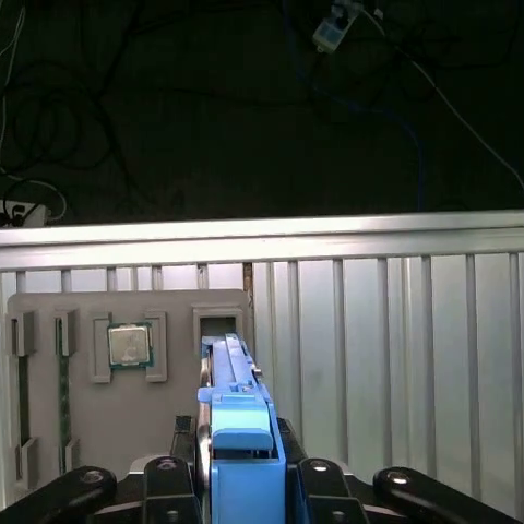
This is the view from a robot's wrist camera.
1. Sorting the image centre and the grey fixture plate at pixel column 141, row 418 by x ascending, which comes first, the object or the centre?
the object
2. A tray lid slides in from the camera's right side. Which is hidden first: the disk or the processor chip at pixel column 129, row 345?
the disk
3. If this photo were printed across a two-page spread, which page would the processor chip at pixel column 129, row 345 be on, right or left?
left
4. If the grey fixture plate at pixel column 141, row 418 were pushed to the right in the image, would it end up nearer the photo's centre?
yes
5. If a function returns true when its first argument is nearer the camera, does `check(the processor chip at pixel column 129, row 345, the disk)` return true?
no
